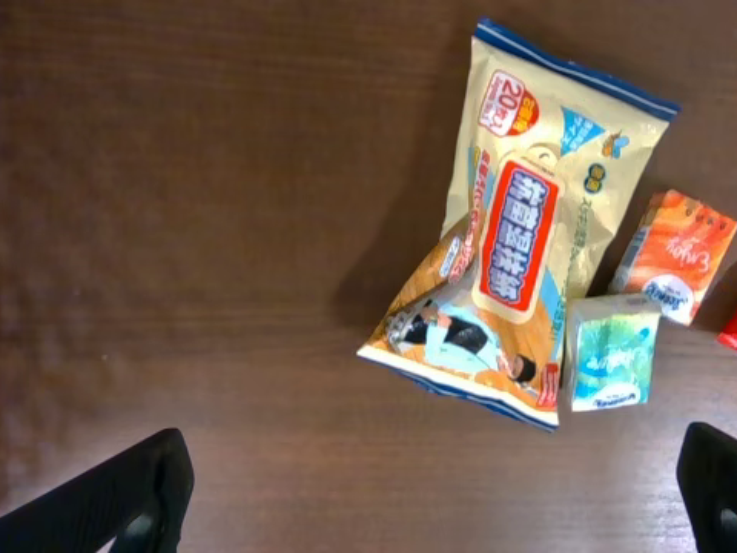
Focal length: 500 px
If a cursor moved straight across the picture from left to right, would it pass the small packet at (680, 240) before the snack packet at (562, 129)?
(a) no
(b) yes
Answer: (a) no
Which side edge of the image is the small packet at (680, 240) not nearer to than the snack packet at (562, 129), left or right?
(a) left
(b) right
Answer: (a) left
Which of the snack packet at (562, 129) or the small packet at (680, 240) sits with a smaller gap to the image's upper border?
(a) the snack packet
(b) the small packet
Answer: (a) the snack packet
